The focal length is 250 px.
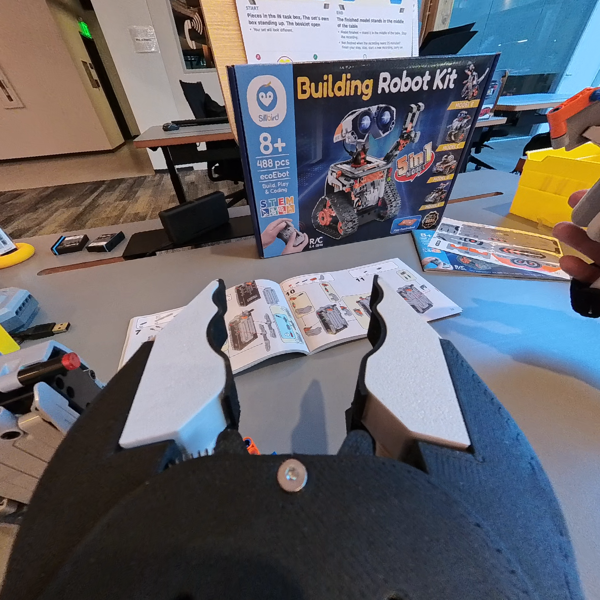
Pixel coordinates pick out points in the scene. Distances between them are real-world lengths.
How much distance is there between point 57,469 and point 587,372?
349 mm

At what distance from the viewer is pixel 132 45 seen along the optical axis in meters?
3.06

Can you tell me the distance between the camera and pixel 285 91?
270mm

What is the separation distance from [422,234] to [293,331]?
300 millimetres

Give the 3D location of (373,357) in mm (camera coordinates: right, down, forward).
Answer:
(24, 19, 81)

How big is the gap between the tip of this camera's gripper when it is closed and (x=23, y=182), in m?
5.82

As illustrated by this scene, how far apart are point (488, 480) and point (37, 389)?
15.9cm

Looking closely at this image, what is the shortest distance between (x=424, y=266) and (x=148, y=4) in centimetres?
463.4

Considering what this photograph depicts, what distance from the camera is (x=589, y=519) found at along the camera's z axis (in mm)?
148

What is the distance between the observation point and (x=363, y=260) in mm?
381

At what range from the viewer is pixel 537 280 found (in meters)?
0.32

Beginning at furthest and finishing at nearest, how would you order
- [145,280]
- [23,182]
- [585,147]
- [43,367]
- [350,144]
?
[23,182] → [585,147] → [145,280] → [350,144] → [43,367]

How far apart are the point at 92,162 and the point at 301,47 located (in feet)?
19.75

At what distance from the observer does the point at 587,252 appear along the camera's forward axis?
0.21m

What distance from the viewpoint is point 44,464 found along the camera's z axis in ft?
0.41

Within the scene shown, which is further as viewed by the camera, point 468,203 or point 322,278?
point 468,203

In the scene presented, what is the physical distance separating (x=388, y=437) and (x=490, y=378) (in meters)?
0.21

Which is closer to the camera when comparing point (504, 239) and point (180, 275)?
point (180, 275)

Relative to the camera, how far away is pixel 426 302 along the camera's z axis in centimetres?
29.9

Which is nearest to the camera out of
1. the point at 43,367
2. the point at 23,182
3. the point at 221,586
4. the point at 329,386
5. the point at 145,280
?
the point at 221,586

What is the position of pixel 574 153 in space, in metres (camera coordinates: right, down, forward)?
(0.503, -0.268, 0.461)

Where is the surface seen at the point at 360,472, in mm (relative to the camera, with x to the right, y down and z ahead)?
(12, 34, 50)

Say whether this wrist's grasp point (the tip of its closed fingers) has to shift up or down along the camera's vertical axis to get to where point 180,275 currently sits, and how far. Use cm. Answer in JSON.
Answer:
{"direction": "up", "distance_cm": 2.2}

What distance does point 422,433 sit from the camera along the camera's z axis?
0.06 m

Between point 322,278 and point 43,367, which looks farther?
point 322,278

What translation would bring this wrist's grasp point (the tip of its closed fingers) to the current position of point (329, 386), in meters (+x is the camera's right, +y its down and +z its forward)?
(0.026, 0.091, 0.070)

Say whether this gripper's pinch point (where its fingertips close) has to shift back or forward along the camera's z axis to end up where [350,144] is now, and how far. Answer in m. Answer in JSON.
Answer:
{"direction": "forward", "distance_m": 0.168}
